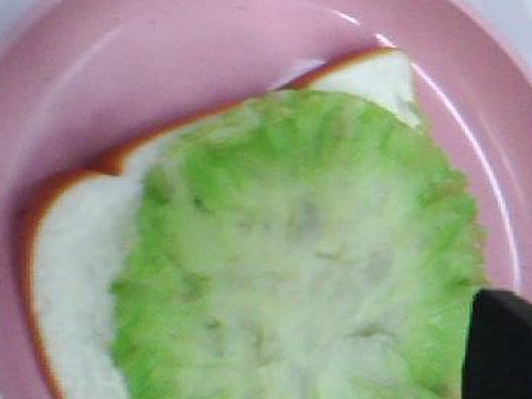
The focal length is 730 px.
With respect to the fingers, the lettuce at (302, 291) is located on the right.
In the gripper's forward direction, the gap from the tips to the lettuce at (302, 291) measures 3.0 in.
